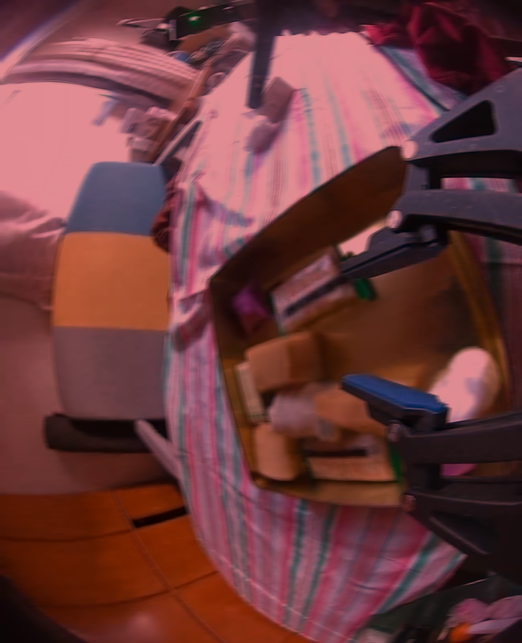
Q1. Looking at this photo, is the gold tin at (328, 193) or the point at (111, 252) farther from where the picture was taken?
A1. the point at (111, 252)

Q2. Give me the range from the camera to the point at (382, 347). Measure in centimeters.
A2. 21.0 centimetres

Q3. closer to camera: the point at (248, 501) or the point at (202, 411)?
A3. the point at (248, 501)

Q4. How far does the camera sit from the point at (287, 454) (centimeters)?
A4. 24.1 centimetres

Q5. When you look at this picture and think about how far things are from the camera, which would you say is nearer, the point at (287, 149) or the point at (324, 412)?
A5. the point at (324, 412)

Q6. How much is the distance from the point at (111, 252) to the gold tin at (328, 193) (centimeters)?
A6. 91.7 centimetres

